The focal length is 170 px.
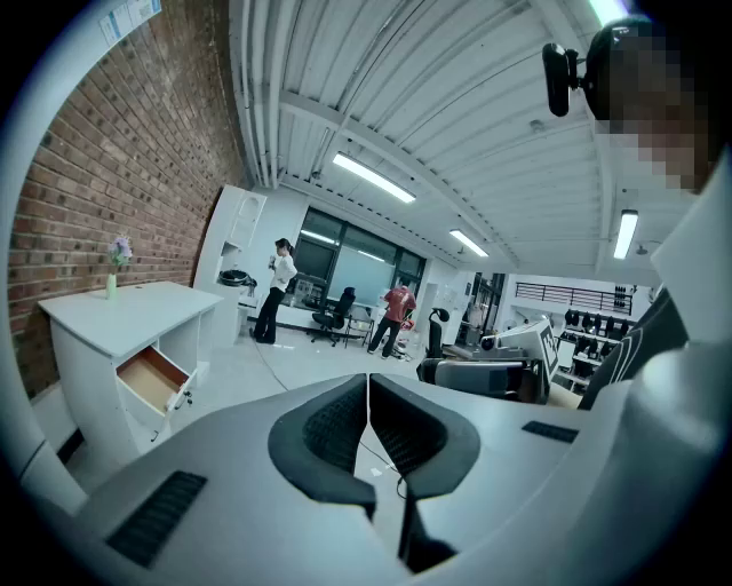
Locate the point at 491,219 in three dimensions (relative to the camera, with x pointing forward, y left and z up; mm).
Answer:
(2632, -2311, 1285)

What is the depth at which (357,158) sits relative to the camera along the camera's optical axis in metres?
2.245

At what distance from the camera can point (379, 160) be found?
7.150 feet

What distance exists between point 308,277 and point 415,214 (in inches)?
108.76

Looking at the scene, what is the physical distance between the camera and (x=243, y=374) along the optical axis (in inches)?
58.45

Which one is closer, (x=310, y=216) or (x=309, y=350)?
(x=309, y=350)

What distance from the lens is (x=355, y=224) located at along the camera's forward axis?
4175 millimetres

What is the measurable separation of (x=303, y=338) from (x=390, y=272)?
2837mm

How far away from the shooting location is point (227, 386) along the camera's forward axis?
47.98 inches

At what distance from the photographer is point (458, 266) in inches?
197.23

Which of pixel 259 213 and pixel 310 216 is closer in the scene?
pixel 259 213

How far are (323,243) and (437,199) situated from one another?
8.493 feet

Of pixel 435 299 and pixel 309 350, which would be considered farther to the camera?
pixel 435 299

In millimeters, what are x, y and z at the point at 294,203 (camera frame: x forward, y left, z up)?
(3254, 1489, 1804)

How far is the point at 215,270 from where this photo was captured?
66.91 inches

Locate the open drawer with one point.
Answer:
[154,379]

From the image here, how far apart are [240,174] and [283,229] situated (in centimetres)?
134.3

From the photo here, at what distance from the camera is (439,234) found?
12.982ft
